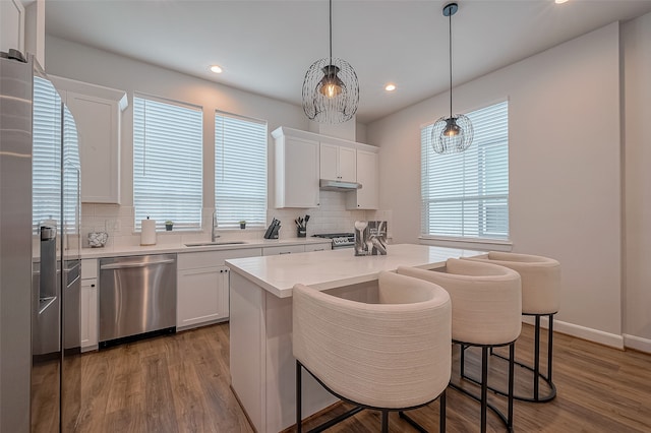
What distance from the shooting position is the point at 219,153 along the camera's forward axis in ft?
12.1

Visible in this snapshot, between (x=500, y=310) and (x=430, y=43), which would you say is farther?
(x=430, y=43)

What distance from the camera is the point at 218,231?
364 centimetres

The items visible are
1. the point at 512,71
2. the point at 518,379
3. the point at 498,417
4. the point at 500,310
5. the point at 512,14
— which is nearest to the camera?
the point at 500,310

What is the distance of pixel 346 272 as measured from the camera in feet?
4.88

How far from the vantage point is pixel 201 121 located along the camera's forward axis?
3551mm

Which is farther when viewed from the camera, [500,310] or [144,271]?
[144,271]

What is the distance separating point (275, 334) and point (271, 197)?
2.88 meters

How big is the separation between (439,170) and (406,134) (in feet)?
2.95

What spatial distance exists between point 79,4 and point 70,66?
769 mm

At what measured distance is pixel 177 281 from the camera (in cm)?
281

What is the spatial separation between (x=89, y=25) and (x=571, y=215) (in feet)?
16.8

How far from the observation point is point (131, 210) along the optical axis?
3.08 m

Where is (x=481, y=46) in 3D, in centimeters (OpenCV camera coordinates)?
(168, -183, 289)

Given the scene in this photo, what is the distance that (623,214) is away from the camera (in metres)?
2.55

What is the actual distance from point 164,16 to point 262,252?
2.52m

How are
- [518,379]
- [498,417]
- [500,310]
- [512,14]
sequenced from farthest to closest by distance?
[512,14] > [518,379] > [498,417] > [500,310]

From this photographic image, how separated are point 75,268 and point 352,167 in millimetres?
3836

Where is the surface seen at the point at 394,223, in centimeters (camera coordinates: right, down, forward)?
(121, 12, 475)

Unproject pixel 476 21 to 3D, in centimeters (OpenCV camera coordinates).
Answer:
(141, -182, 252)

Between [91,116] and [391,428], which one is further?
[91,116]

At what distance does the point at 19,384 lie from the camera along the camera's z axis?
2.76ft

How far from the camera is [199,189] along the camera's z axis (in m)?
3.54
